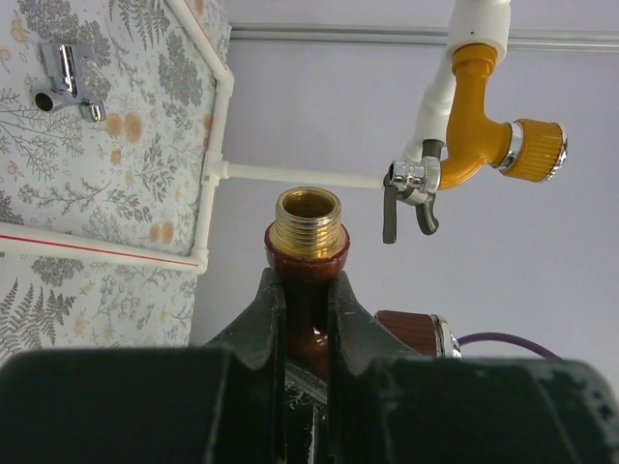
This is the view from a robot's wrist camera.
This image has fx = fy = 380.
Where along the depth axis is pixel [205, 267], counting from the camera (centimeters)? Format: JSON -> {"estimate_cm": 70.5}
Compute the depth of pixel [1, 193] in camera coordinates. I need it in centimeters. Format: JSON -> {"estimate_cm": 32.5}
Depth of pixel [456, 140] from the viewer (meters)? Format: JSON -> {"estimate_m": 0.237}
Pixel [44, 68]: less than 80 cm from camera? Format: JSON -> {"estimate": true}
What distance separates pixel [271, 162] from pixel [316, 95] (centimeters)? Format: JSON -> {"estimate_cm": 17.9}
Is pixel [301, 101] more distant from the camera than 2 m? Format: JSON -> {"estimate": false}
